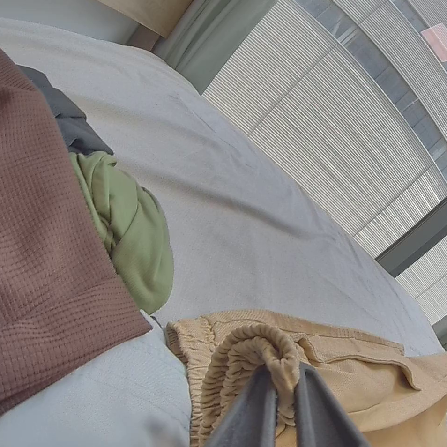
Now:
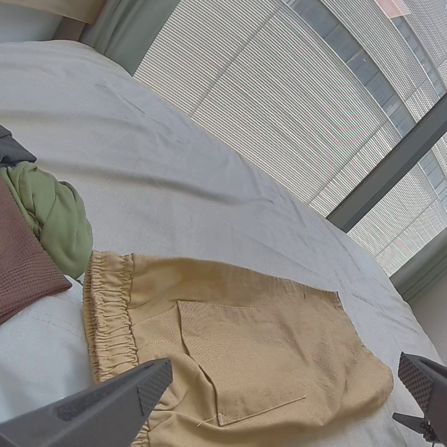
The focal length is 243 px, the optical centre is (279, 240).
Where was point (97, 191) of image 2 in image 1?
[175, 206]
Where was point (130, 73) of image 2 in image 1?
[199, 93]
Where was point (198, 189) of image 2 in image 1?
[271, 218]
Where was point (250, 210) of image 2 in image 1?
[317, 246]
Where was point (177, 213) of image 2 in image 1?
[255, 243]
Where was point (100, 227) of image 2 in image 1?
[177, 249]
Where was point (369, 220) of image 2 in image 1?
[418, 267]
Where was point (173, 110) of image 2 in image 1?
[239, 134]
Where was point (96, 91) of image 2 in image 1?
[170, 100]
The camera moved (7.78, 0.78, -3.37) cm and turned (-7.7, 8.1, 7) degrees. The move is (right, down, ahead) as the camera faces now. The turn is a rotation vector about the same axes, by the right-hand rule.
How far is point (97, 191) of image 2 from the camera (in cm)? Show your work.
Match in image 1: (175, 206)
Lens distortion: too large to triangulate
Estimated depth ≈ 27.0 cm
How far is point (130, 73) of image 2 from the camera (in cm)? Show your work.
Match in image 1: (199, 93)
Lens distortion: too large to triangulate
Estimated depth ≈ 76.0 cm
